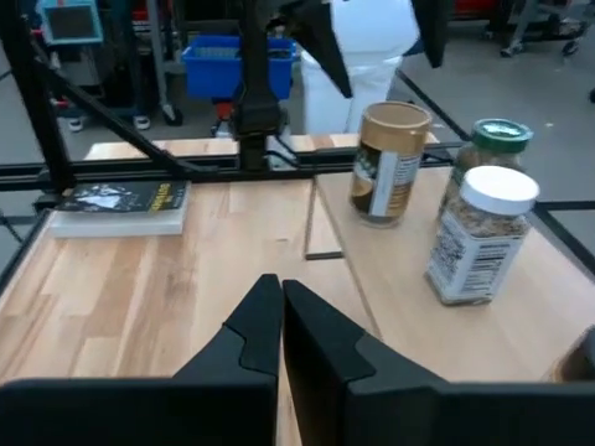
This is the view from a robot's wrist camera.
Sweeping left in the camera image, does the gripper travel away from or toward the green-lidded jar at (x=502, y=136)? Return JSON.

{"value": "away from"}

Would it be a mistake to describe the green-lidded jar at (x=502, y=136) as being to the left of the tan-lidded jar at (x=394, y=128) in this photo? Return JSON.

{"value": "yes"}

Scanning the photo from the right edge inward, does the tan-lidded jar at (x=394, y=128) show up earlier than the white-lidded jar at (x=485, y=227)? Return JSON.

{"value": "no"}

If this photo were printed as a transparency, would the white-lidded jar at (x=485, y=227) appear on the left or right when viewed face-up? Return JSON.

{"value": "right"}

